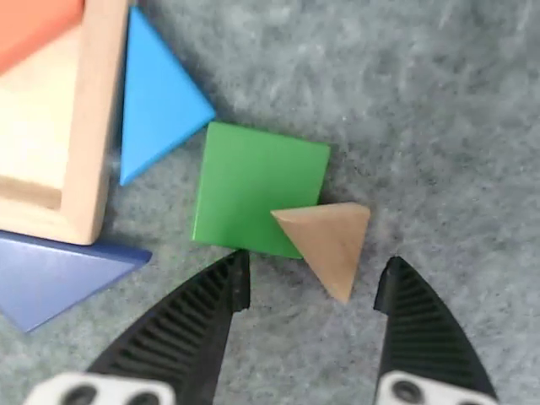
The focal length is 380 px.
far object the spot at [68, 385] vs the green square located at [260, 188]:
green square located at [260, 188]
the blue triangle located at [156, 101] distance from viewpoint (inches):
4
range the plain wooden triangle located at [328, 240] to the purple triangle located at [51, 270] (inches):
3
